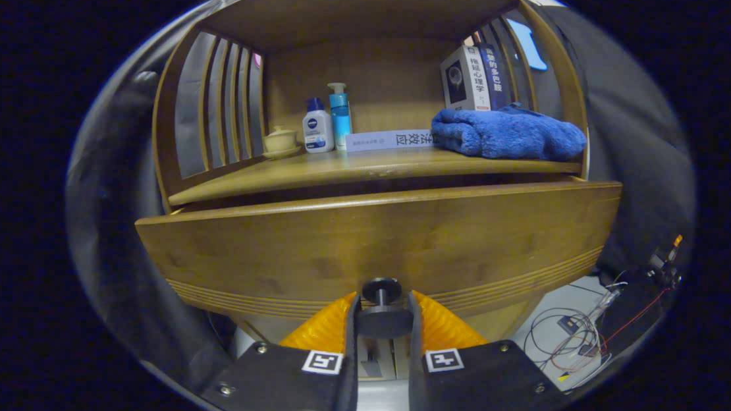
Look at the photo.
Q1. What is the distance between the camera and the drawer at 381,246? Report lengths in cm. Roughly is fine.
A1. Approximately 13 cm.

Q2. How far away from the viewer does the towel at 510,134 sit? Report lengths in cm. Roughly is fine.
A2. The depth is 17 cm.

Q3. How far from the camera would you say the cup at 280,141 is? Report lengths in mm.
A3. That's 423 mm.

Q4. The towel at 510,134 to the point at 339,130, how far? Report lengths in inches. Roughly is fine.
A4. Straight line: 14 in.

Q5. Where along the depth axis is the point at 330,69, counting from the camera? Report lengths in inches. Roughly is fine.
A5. It's 17 in away.

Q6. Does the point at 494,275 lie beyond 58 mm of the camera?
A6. Yep

